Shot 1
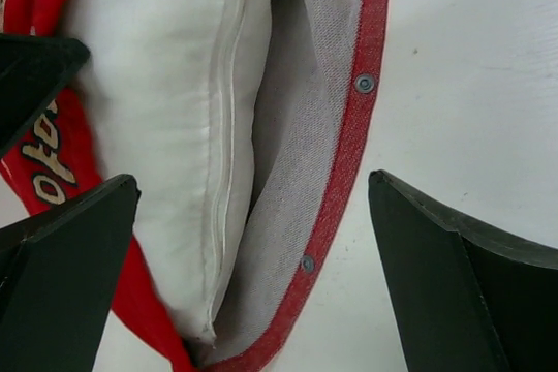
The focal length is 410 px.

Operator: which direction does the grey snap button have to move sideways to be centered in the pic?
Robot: left
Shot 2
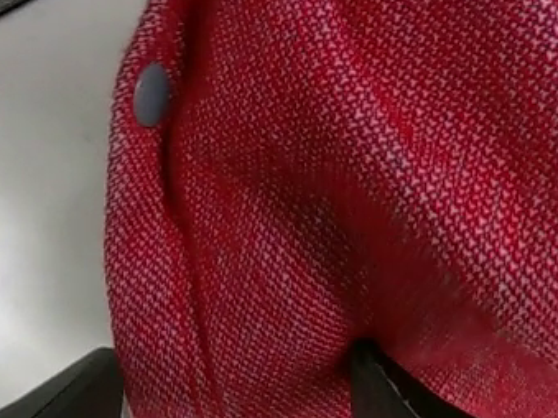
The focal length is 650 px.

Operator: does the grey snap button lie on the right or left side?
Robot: left
